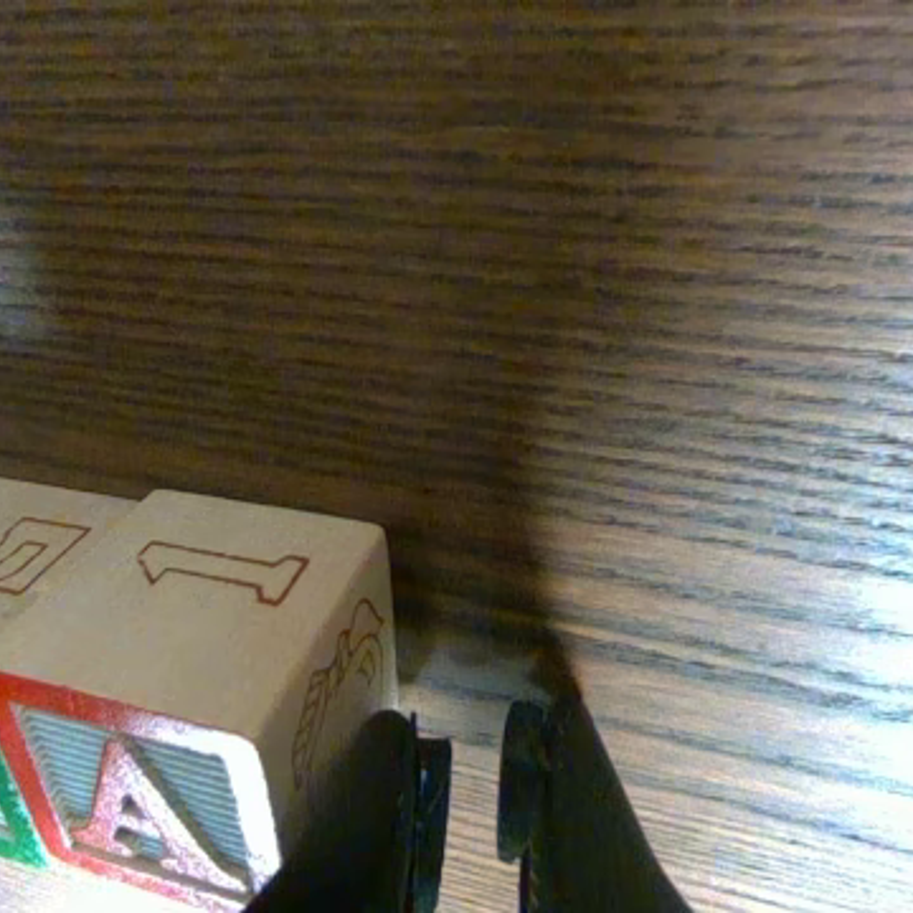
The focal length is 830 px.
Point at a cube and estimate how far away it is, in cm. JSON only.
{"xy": [186, 683], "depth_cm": 7.2}
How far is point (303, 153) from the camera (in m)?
0.072
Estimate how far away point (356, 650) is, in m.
0.085
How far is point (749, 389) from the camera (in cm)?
7.0
